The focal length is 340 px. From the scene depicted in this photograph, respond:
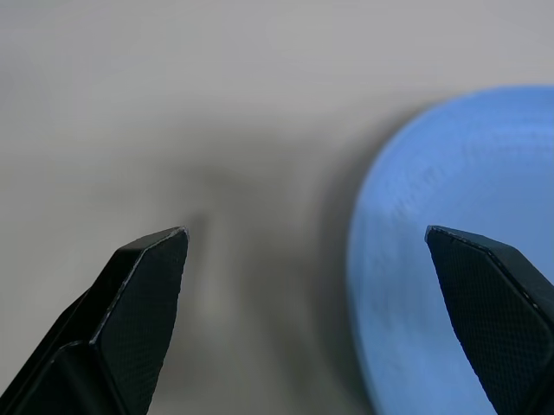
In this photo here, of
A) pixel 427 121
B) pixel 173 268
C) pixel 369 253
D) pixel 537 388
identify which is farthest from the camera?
pixel 427 121

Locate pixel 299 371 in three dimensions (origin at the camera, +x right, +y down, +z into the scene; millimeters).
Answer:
(7, 48, 100)

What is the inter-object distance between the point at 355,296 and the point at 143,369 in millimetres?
64

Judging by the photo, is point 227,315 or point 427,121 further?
point 427,121

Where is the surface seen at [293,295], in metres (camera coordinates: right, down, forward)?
(0.006, 0.028, 0.112)

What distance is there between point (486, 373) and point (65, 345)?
8.3 centimetres

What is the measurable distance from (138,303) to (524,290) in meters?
0.08

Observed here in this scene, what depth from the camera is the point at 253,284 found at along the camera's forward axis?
113mm

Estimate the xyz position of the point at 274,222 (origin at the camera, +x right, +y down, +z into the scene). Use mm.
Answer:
(0, 5, 125)

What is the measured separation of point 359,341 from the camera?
10.2 centimetres

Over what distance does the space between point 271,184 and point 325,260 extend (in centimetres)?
3.6

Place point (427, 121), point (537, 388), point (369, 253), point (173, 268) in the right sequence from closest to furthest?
point (537, 388) → point (173, 268) → point (369, 253) → point (427, 121)

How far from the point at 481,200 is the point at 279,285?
0.09 metres

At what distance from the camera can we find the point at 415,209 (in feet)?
0.41

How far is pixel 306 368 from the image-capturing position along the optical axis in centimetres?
10.1

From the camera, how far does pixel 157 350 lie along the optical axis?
0.08 meters

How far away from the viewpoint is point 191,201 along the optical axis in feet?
0.42

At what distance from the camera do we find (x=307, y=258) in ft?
0.39

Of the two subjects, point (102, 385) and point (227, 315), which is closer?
point (102, 385)

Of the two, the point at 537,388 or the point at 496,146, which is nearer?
the point at 537,388

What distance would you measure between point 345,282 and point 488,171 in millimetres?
84

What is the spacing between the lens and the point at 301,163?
13.8cm

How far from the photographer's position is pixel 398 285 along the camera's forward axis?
0.11 meters
